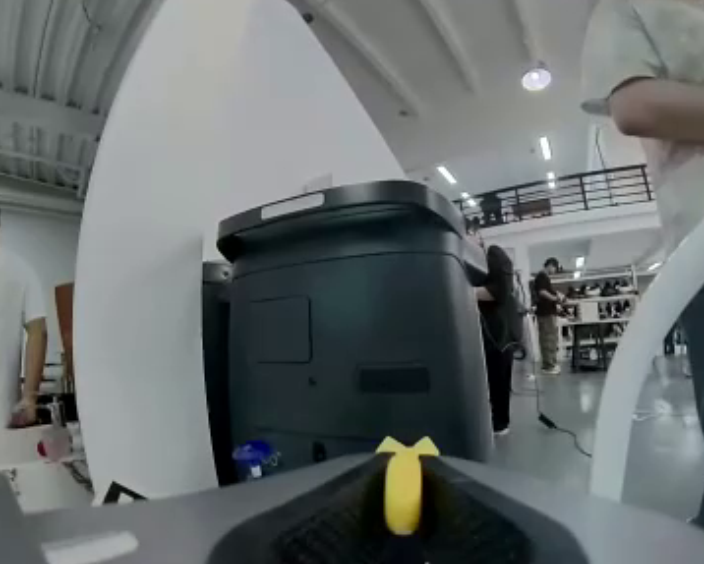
In the actual world, the brush seen at <400, 488> is how far from the point at <415, 87> in meters?
6.2
please estimate depth for the brush seen at <400, 488>
(in meters)
0.1
How far does the point at <421, 193> lie from the point of view of this shot in meters?
0.5
Range to the point at <339, 146> in meters?
2.5
What's the z-distance of the point at <561, 48> from the camera in meters?
3.4
How far apart are the point at <561, 48> and the point at <187, 517> in real space, point to point in meters?
6.1
